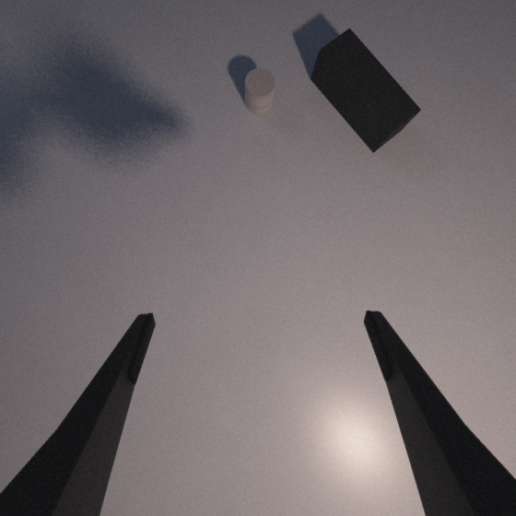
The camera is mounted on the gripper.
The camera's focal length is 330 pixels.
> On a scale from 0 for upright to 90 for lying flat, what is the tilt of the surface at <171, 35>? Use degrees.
90 deg
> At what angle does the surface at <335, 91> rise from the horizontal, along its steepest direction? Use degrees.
90 deg
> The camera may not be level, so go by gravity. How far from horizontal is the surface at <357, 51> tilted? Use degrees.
0 deg
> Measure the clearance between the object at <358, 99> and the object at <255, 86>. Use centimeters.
4.4 centimeters
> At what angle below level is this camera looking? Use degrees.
83 deg
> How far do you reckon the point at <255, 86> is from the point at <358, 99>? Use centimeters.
9.3 centimeters
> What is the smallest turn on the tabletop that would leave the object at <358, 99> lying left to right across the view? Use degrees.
51 deg
